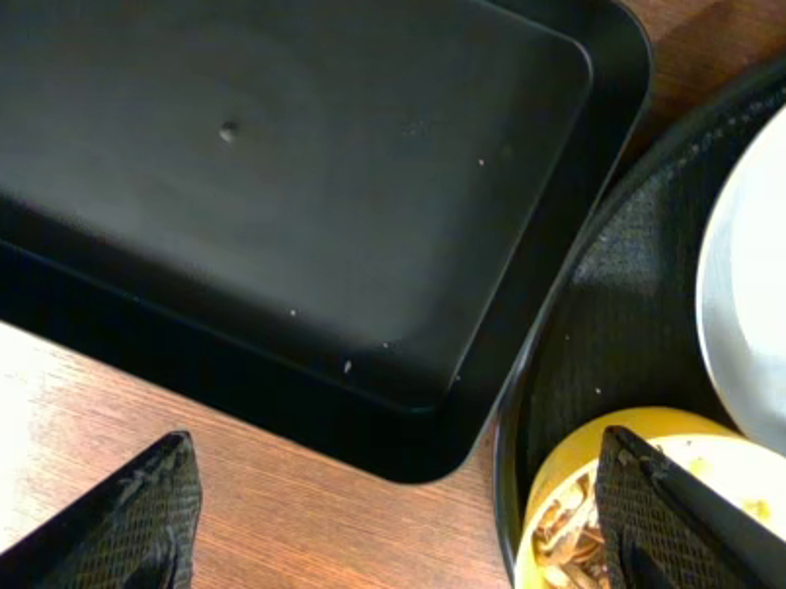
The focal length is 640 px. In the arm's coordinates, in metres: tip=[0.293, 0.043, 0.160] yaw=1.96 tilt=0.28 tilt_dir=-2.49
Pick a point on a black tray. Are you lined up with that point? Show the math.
Black tray: pixel (217, 121)
Going straight down, the gripper lands at: (431, 248)
Offset right in the picture ≈ -0.088 m
Offset up in the picture ≈ 0.050 m
Picture right, in the arm's axes = (cos(yaw), sin(yaw)) = (cos(1.96), sin(1.96)) = (-0.379, 0.925)
Picture up, in the arm's axes = (-sin(yaw), cos(yaw)) = (-0.925, -0.379)
Move = offset right × picture right + offset up × picture up = -0.088 × (-0.379, 0.925) + 0.050 × (-0.925, -0.379) = (-0.013, -0.100) m
New position = tip + move = (0.293, 0.043) + (-0.013, -0.100) = (0.280, -0.057) m
Distance to move = √((-0.013)² + (-0.100)²) = 0.101 m
Lined up (within 0.02 m)? 0.101 ≥ 0.02, so no
